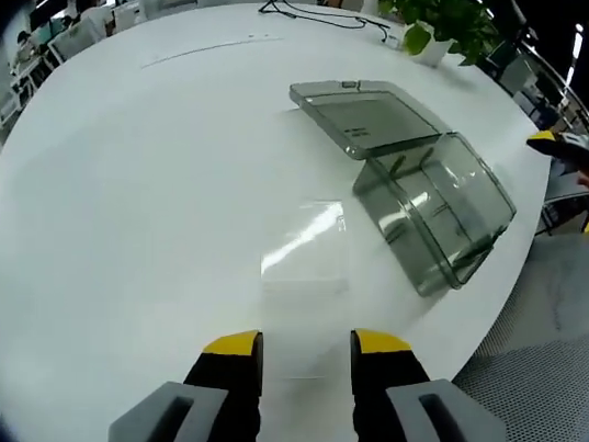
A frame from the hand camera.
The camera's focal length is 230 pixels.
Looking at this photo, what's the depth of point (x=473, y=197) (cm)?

20.9 cm

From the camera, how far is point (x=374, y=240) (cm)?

17.2 cm

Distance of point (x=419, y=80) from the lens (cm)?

37.2 cm

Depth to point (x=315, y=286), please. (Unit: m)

0.149 m

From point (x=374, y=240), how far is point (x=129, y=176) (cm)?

21.9 cm

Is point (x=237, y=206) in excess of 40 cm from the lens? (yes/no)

No

